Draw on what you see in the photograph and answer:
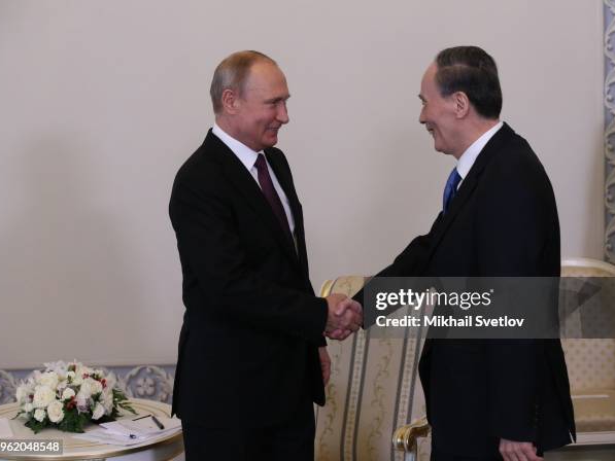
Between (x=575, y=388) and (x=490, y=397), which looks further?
(x=575, y=388)

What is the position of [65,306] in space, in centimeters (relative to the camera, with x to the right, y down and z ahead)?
(-122, 38, 443)

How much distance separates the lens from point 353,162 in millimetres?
4516

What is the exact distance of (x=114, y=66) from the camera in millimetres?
4382

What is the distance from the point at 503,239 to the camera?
2.24 meters

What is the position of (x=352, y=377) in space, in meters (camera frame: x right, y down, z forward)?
(0.18, 0.58, 3.47)

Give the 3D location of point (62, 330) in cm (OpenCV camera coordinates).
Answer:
(-124, 51, 443)

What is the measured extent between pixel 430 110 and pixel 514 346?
2.51ft

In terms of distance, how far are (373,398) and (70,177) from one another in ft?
6.40

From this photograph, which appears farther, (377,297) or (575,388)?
(575,388)

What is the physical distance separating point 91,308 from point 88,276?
164 millimetres

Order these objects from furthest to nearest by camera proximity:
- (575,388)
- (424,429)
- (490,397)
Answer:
(575,388) > (424,429) > (490,397)

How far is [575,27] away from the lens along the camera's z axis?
15.1 feet

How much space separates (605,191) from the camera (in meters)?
4.65

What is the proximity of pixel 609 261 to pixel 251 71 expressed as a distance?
2667 millimetres

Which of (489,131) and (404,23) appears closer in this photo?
(489,131)

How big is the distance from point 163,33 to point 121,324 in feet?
4.88

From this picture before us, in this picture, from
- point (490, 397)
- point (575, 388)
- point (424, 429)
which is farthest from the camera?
point (575, 388)

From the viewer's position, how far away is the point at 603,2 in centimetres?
460

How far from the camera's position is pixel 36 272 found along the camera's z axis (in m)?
4.40

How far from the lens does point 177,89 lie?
14.5 feet

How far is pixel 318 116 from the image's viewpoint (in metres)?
4.50

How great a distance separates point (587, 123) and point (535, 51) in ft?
1.55
